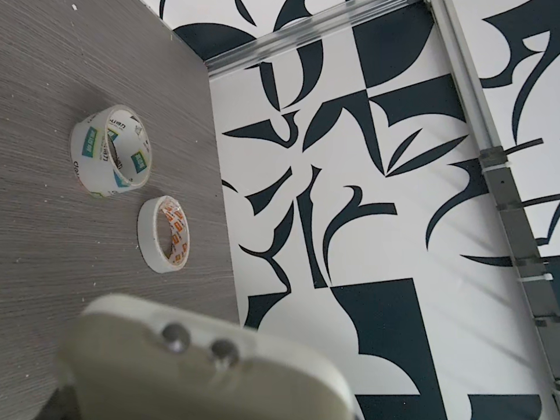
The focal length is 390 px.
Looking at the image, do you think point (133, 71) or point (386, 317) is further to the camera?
point (386, 317)

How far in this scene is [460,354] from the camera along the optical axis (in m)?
0.698

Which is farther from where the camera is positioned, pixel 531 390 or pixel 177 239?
pixel 531 390

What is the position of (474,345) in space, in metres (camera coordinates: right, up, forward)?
(0.282, -0.188, 0.694)

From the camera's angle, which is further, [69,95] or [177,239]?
[177,239]

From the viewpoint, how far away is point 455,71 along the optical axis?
2.361 feet

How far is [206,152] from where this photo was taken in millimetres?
717

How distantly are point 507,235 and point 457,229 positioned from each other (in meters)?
0.066

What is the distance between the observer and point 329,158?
0.781m

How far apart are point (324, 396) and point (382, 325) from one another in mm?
696

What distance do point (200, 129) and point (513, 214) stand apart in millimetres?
504

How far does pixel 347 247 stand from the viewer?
2.476ft

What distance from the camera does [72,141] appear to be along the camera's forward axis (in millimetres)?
368

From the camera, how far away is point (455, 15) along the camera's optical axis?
28.52 inches

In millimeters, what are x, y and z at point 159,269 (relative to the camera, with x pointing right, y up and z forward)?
(-154, -71, 483)

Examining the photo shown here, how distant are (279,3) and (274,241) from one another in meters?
0.430

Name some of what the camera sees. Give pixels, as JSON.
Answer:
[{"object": "remote control", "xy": [215, 398]}]

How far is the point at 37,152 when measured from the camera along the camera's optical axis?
1.070 feet
